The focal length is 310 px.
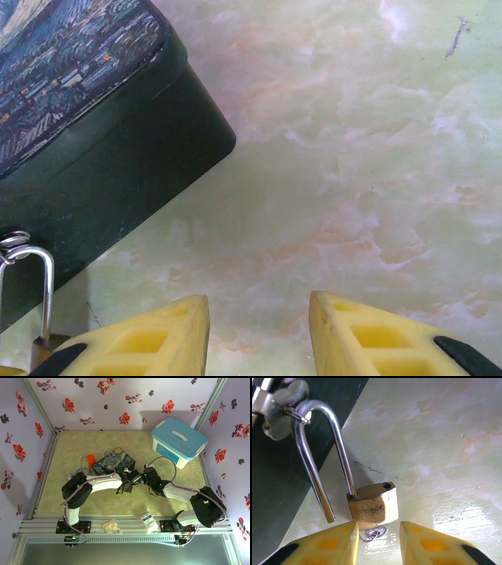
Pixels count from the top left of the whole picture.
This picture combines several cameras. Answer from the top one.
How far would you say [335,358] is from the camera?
6.5 cm

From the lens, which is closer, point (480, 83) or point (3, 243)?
point (3, 243)

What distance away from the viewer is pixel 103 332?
6.9 cm

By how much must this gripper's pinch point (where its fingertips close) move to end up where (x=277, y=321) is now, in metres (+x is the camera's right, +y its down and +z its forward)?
(0.010, 0.029, 0.056)

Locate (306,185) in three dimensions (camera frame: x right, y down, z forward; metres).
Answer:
(0.030, -0.002, 0.169)

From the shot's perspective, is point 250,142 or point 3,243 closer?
point 3,243

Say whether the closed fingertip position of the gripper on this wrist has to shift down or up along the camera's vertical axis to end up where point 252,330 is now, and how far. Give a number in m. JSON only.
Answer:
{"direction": "down", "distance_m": 0.034}

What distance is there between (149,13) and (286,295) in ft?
0.459

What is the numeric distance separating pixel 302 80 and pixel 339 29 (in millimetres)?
45

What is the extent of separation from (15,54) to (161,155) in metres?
0.080

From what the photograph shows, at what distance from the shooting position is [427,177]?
0.152 metres

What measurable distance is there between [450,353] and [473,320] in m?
0.091

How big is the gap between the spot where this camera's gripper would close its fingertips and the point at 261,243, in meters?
0.073

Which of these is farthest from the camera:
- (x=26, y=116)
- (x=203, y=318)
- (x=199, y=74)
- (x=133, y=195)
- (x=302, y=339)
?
(x=199, y=74)

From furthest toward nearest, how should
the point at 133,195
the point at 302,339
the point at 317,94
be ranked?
the point at 317,94
the point at 133,195
the point at 302,339

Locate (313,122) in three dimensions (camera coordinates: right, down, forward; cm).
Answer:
(3.6, -4.0, 18.2)

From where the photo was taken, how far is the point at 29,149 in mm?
115

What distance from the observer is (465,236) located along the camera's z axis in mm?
139

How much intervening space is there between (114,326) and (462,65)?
203 millimetres

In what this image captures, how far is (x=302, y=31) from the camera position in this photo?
0.208 metres

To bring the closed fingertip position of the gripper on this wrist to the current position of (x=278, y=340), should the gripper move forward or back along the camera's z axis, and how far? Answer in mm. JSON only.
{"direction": "forward", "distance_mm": 53}

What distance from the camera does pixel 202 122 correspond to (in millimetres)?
151

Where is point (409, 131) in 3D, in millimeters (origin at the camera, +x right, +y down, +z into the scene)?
(84, -31, 163)

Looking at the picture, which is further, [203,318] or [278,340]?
[278,340]

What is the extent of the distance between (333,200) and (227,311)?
0.265 ft

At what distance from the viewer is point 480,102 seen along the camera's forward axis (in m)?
0.158

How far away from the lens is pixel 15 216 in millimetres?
131
